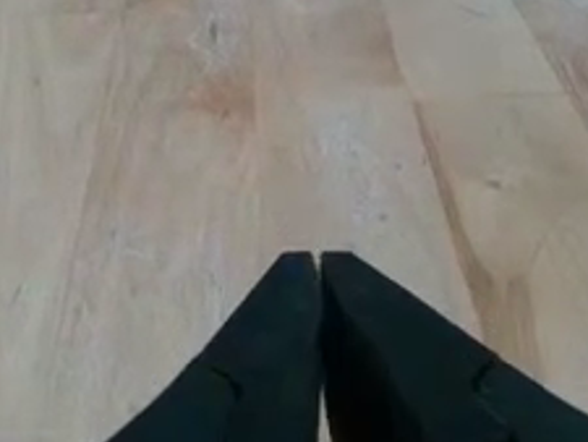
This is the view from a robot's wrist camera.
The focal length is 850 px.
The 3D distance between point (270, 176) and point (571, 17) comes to 133 mm.
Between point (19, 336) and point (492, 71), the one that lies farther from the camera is point (492, 71).
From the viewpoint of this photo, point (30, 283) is 200 mm away.
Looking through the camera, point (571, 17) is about 293 mm away.
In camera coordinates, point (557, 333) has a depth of 191 mm.
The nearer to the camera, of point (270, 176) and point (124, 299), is point (124, 299).
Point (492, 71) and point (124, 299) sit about 140 mm from each other.
